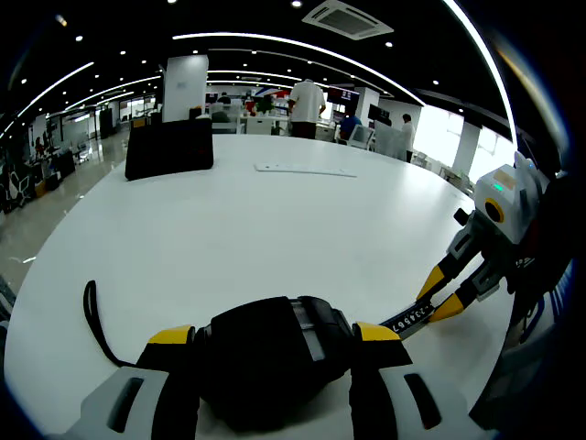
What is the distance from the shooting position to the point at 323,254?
0.231 m

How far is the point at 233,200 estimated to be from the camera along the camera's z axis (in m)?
0.308

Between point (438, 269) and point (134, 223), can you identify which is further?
point (134, 223)

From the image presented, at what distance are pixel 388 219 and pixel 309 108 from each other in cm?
258.2

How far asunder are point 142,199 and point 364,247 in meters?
0.372

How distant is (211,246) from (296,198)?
0.181m

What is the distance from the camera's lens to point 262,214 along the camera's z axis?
0.283 meters

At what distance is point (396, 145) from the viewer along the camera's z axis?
168.3 cm

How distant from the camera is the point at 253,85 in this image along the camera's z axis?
5.168 metres

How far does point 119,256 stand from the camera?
0.567ft

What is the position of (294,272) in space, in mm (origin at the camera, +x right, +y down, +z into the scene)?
(11, 43, 202)

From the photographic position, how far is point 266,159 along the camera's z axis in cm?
52.3

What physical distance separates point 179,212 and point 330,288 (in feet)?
0.760

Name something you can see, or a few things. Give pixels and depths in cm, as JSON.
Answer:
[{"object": "tape measure", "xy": [267, 371], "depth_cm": 6.1}]

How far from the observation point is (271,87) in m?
5.206

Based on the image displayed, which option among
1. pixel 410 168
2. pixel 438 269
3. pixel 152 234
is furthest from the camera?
pixel 410 168

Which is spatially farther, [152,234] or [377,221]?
[377,221]

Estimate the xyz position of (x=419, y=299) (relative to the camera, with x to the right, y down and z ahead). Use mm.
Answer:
(162, 80, 181)
